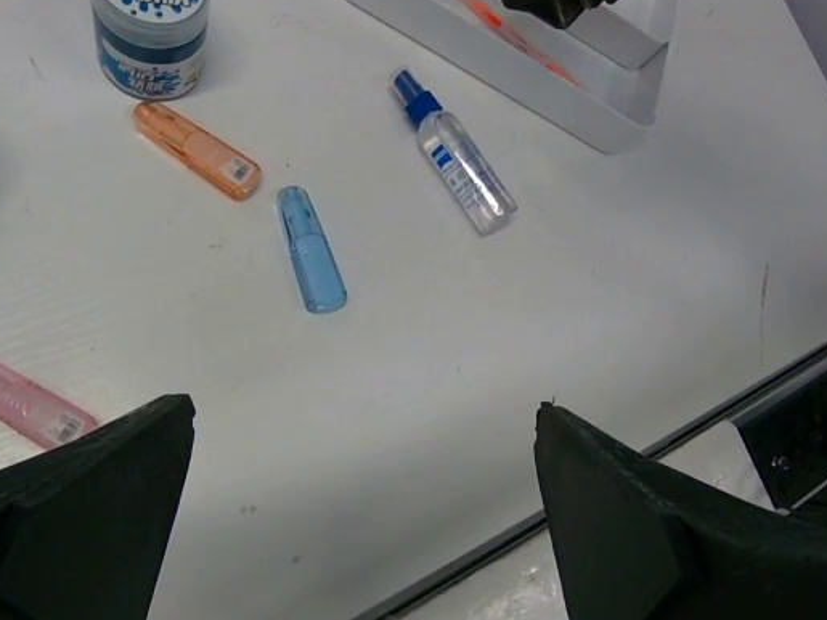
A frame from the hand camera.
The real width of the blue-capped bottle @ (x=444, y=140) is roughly 3.1 centimeters.
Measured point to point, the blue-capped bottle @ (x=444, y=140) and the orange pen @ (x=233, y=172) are 14.8 centimeters apart.
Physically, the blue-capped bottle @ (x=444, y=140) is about 13.1 centimeters in length.
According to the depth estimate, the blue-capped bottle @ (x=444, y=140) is 44.1 centimeters from the camera.
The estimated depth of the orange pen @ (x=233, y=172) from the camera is 39.2 centimeters.
